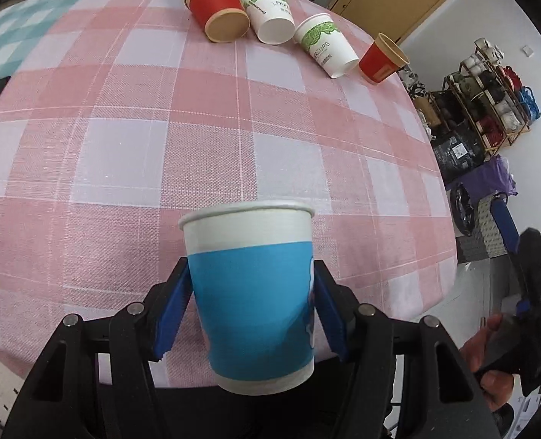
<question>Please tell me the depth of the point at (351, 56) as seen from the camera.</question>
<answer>0.253 m</answer>
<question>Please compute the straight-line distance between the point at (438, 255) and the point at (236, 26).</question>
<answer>0.436 m</answer>
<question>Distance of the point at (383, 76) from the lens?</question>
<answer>0.331 m</answer>
